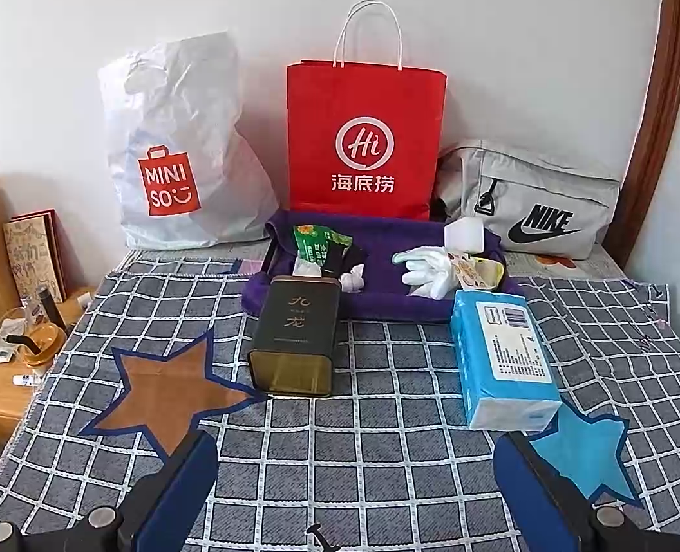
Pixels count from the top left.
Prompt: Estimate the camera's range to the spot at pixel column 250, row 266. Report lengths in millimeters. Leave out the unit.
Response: 563

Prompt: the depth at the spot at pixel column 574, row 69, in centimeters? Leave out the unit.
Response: 59.0

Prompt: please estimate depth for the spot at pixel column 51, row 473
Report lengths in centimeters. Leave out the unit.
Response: 27.0

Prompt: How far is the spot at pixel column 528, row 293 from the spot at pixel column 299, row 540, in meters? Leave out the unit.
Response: 0.458

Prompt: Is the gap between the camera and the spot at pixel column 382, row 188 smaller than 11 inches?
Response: No

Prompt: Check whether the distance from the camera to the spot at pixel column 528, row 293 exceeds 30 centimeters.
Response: Yes

